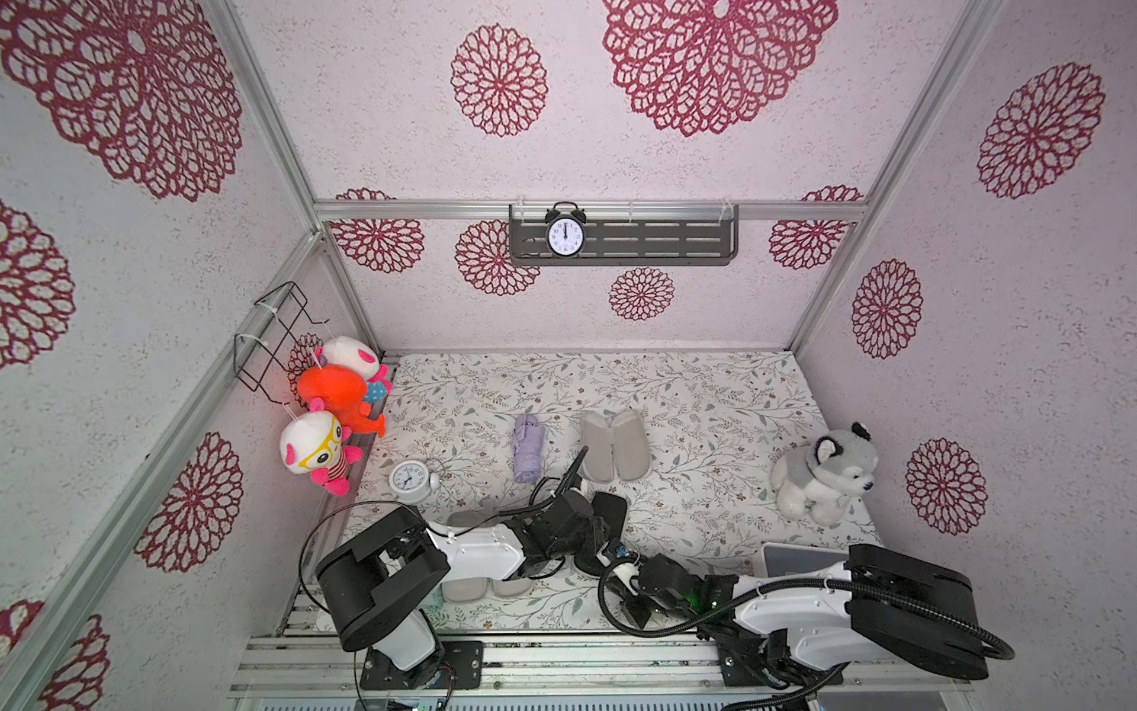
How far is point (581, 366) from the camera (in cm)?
121.7
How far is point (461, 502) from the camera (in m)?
0.957
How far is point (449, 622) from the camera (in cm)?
80.4
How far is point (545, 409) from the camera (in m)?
1.114
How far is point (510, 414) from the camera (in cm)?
110.4
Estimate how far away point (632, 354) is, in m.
1.248
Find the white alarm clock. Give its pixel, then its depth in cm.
(410, 480), 94.6 cm
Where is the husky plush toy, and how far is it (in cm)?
(815, 482), 86.0 cm
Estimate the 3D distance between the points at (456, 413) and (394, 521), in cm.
63.7
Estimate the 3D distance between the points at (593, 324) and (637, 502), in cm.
51.3
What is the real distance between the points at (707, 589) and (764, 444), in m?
0.491
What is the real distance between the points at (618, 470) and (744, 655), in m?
0.410
